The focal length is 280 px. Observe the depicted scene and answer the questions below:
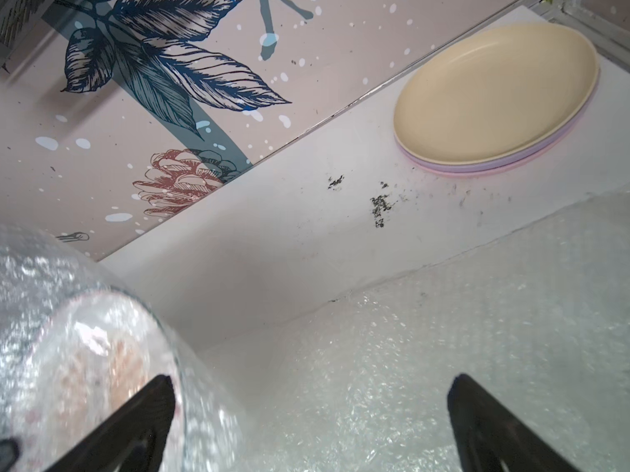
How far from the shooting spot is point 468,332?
261mm

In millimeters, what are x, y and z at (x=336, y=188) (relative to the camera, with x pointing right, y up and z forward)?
(33, 68, 427)

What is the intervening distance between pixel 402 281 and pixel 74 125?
24.42 inches

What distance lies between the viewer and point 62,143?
0.53 meters

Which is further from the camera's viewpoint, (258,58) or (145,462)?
(258,58)

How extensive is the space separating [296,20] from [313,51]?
51 millimetres

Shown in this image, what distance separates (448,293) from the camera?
28.5 cm

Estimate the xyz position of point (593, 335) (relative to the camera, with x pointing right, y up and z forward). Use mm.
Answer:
(214, -71, 220)

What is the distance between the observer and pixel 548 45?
0.31 meters

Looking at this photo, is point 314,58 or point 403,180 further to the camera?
point 314,58

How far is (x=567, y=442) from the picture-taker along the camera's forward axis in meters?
0.20

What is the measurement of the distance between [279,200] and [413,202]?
22.6cm

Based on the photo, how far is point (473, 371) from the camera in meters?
0.25

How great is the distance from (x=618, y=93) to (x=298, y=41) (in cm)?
40.8

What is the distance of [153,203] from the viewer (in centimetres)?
66.4

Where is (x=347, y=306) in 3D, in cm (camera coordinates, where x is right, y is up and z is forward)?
(3.8, -7.7, 33.2)

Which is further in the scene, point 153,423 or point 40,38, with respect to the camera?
point 40,38

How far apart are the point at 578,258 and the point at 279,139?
49.0 centimetres

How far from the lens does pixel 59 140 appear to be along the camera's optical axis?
0.52 metres

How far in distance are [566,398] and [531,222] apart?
142mm

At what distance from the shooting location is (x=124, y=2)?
1.268 feet

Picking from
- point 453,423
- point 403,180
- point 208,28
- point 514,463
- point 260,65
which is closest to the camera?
point 514,463

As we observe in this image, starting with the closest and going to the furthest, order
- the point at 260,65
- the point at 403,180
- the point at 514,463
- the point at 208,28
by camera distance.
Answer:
the point at 514,463 → the point at 403,180 → the point at 208,28 → the point at 260,65
